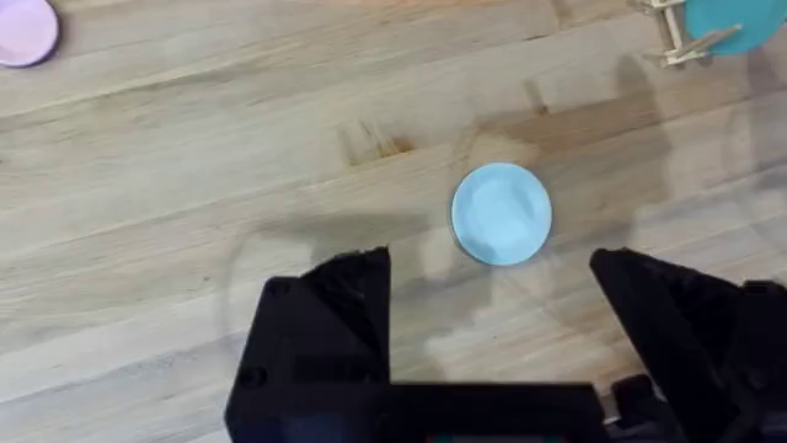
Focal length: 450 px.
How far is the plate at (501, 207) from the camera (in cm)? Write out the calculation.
True size ≈ 11.4 cm
Edges: (501, 163), (501, 265)
Apparent size = 265 - 163 = 102 px
Depth = focal length * true size / apparent size = 450 * 11.4 / 102 = 50.3 cm
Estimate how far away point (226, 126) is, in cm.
47.8
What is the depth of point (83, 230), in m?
0.46
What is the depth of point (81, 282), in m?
0.46
